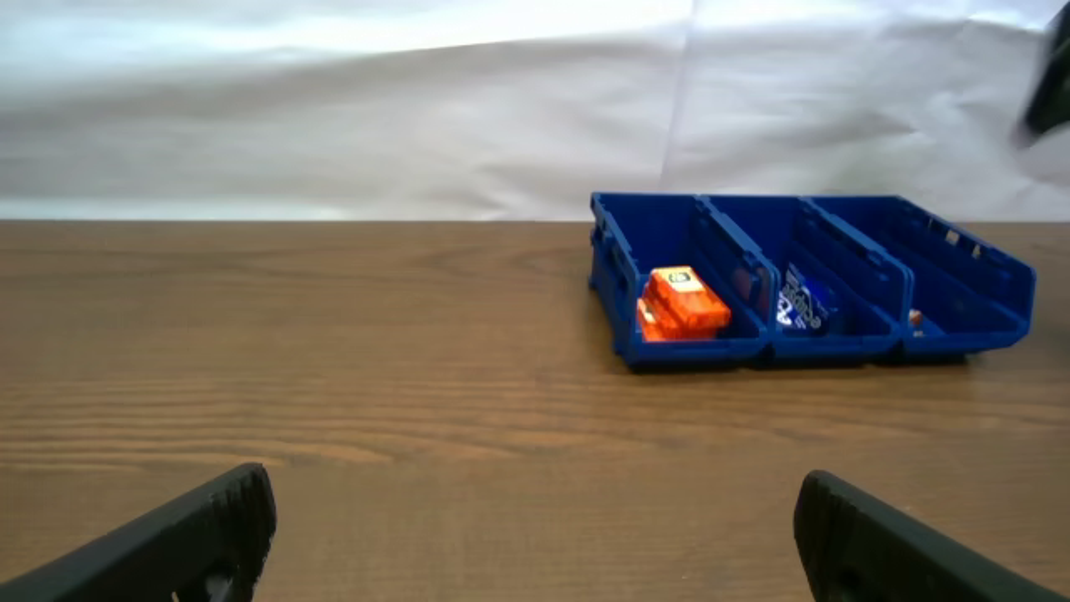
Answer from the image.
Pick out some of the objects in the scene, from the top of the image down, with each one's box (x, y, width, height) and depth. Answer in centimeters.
- blue plastic bin: [590, 192, 187, 174]; 48.7 cm
- blue plastic bin: [811, 196, 226, 160]; 41.3 cm
- blue plastic bin: [706, 196, 204, 164]; 40.0 cm
- blue snack package: [777, 263, 69, 73]; 42.3 cm
- orange snack package: [640, 266, 91, 73]; 38.9 cm
- orange snack package: [637, 298, 32, 45]; 40.7 cm
- blue snack package: [910, 309, 35, 29]; 44.7 cm

